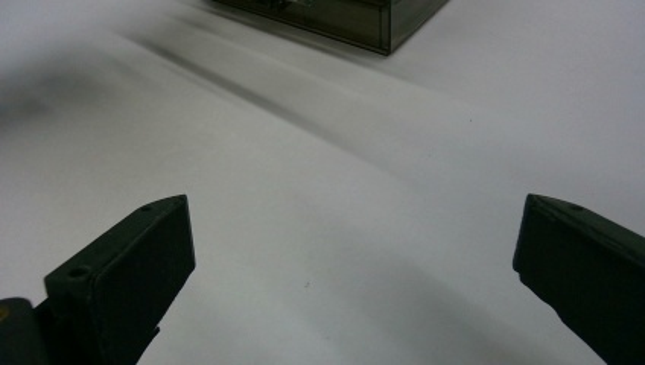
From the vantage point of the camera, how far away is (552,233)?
0.251 feet

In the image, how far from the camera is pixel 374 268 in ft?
0.48

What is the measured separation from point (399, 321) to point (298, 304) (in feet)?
0.14

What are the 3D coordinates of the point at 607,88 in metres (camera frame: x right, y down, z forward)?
(0.164, -0.054, 0.187)

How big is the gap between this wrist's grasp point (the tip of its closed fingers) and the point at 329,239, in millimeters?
50

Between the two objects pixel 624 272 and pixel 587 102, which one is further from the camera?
pixel 587 102

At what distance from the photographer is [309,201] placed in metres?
0.17

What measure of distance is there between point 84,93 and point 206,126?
132 mm

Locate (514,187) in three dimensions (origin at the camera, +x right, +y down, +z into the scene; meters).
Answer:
(0.094, 0.002, 0.160)

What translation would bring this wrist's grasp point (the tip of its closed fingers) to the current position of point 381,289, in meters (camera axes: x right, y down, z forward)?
(0.017, 0.037, 0.029)

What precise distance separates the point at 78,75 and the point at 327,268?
0.947 feet

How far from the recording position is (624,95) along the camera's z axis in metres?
0.18

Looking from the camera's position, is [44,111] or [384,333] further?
[44,111]

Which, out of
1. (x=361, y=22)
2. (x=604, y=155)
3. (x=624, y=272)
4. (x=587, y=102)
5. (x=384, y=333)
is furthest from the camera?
(x=361, y=22)

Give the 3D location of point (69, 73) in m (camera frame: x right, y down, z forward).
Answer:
(-0.224, -0.097, 0.291)

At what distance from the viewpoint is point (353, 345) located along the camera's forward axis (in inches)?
5.11

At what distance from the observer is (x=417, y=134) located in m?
0.19

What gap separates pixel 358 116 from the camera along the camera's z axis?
20.4cm

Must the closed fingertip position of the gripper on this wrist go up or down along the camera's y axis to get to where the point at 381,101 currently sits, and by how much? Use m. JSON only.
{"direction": "up", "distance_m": 0.060}

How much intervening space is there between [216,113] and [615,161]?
22.8 centimetres

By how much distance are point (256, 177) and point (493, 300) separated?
130 millimetres

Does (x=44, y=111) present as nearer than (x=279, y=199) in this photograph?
No

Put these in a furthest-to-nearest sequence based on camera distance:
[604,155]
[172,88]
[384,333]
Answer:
[172,88]
[604,155]
[384,333]

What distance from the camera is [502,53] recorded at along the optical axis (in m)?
0.22

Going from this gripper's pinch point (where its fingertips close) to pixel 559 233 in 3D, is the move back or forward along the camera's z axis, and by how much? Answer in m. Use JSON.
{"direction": "back", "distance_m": 0.037}

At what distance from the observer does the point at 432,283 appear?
13.9 centimetres
